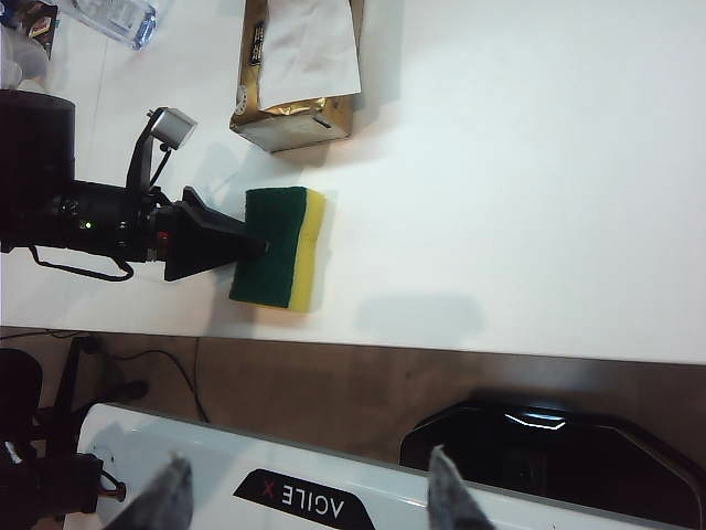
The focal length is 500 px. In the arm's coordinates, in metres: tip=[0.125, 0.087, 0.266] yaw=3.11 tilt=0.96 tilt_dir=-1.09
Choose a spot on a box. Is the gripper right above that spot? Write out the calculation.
Box: at (307, 122)
Going straight down, the gripper lands at: (683, 404)
Offset right in the picture ≈ -0.188 m
Offset up in the picture ≈ 0.224 m
Picture right, in the arm's axes = (cos(yaw), sin(yaw)) = (cos(3.11), sin(3.11)) = (-1.000, 0.032)
Picture up, in the arm's axes = (-sin(yaw), cos(yaw)) = (-0.032, -1.000)
Move = offset right · picture right + offset up · picture up = -0.188 · (-1.000, 0.032) + 0.224 · (-0.032, -1.000) = (0.181, -0.230) m
New position = tip + move = (0.125, 0.087) + (0.181, -0.230) = (0.306, -0.143) m
Length of the move = √(0.181² + (-0.230)²) = 0.293 m
Lined up (within 0.02 m)? 0.293 ≥ 0.02, so no
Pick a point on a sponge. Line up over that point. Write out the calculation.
Sponge: at (282, 215)
Going straight down, the gripper lands at: (683, 404)
Offset right in the picture ≈ -0.221 m
Offset up in the picture ≈ 0.153 m
Picture right, in the arm's axes = (cos(yaw), sin(yaw)) = (cos(3.11), sin(3.11)) = (-1.000, 0.032)
Picture up, in the arm's axes = (-sin(yaw), cos(yaw)) = (-0.032, -1.000)
Move = offset right · picture right + offset up · picture up = -0.221 · (-1.000, 0.032) + 0.153 · (-0.032, -1.000) = (0.216, -0.160) m
New position = tip + move = (0.125, 0.087) + (0.216, -0.160) = (0.341, -0.073) m
Length of the move = √(0.216² + (-0.160)²) = 0.269 m
Lined up already (within 0.02 m)? 0.269 ≥ 0.02, so no
